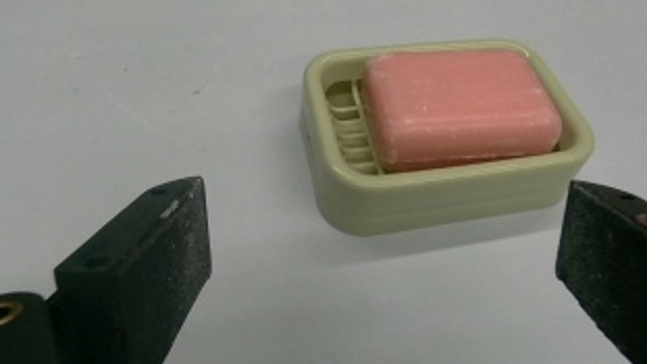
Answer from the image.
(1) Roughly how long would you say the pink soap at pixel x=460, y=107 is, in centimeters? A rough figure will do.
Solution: 8 centimeters
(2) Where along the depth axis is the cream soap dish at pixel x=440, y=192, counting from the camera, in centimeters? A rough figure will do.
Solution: 18 centimeters
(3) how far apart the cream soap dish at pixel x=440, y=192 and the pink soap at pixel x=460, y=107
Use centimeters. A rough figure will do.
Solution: 4 centimeters
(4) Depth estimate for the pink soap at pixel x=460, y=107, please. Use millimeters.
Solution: 185 millimeters
